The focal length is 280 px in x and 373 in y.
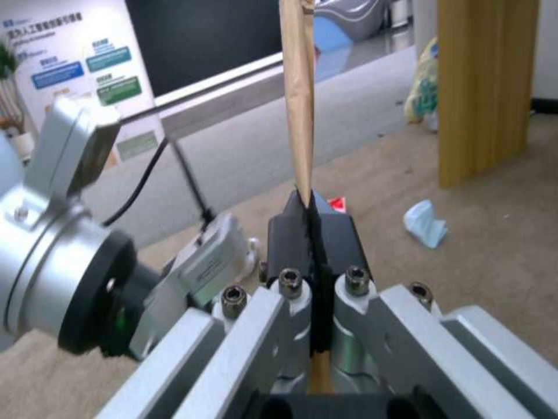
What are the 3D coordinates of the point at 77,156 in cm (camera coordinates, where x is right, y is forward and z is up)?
(-12.0, 16.5, 2.3)

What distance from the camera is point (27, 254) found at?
0.516 feet

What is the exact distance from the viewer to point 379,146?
4.651 feet

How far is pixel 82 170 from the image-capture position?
172mm

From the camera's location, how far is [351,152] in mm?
1459

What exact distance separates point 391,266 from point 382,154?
678 mm

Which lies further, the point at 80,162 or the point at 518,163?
the point at 518,163

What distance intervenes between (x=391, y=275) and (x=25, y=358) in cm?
108.9

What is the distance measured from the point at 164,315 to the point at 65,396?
75.1 centimetres

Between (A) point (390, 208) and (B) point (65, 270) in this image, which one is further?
(A) point (390, 208)

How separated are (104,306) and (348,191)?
1.051 metres

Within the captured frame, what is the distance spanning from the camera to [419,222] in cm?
80.2

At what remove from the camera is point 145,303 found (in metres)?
0.174

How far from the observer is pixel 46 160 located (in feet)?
0.539

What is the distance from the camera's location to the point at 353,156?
1410mm

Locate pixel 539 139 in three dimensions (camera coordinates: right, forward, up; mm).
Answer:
(984, 1055, 196)

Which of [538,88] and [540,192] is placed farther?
[538,88]
